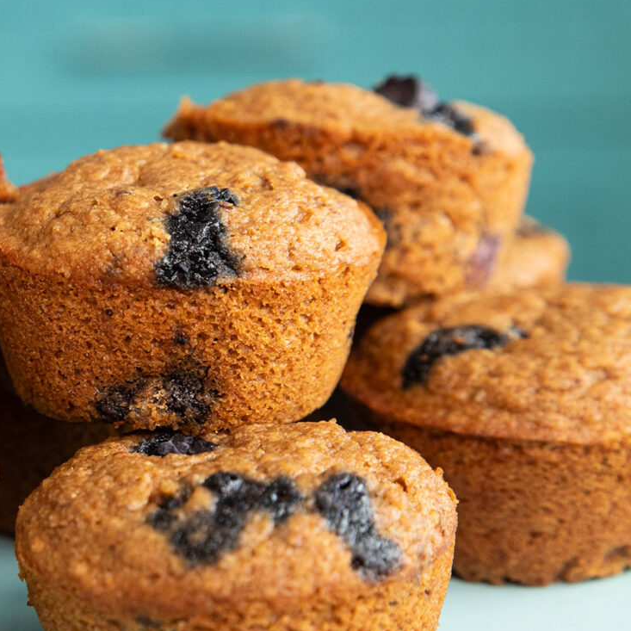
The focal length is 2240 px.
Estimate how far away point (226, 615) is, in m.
0.402
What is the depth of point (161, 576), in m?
0.405
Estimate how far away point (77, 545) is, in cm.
41.5
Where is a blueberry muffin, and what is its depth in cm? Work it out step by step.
Location: (239, 585)
Endpoints: (29, 591), (447, 579)
Size in pixels = √((447 − 29)² + (591 − 579)²) = 418 px
Actual size ≈ 7.7 cm
Depth = focal length × actual size / size in pixels = 2240 × 7.7 / 418 = 41.3 cm
